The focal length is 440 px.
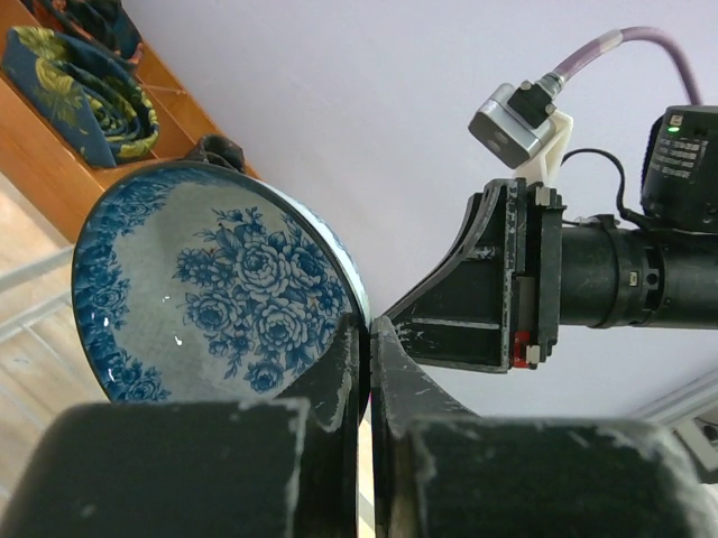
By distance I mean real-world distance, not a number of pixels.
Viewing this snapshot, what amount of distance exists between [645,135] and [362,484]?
576 mm

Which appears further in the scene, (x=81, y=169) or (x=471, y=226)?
(x=81, y=169)

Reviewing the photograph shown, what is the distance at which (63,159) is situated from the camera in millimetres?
282

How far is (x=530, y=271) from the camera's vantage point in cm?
23.3

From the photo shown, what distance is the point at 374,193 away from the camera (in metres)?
0.567

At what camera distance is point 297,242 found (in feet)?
0.525

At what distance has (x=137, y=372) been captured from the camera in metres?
0.175

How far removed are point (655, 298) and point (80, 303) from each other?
0.894 feet

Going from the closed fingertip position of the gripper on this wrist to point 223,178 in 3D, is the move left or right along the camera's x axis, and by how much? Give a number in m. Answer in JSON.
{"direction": "left", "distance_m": 0.048}

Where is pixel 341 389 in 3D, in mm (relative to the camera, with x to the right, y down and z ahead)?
(-4, 23, 84)

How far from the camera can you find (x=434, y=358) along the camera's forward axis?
238 mm

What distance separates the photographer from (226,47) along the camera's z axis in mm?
508

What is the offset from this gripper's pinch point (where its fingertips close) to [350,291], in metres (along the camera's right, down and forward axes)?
(-0.006, -0.012, -0.008)

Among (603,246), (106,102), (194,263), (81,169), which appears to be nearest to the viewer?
(194,263)

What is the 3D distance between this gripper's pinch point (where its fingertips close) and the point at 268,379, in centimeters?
5.5

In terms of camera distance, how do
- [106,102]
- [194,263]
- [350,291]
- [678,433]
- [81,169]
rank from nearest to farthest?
1. [350,291]
2. [194,263]
3. [81,169]
4. [106,102]
5. [678,433]

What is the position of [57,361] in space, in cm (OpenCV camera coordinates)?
(-17.3, 5.2, 24.4)

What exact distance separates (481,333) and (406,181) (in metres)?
0.357

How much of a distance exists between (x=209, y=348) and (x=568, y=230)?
0.194 m

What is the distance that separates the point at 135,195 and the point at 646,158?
9.95 inches

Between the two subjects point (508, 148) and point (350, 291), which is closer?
point (350, 291)

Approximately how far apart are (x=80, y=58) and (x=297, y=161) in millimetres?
270

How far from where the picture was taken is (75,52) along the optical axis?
0.311 meters

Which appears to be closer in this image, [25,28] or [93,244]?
[93,244]

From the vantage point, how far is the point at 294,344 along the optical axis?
17.3 centimetres

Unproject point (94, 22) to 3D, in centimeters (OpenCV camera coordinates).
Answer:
(-24.3, -22.2, 39.0)

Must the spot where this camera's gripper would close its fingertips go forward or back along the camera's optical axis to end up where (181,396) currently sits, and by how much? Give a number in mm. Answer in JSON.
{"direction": "forward", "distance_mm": 28}
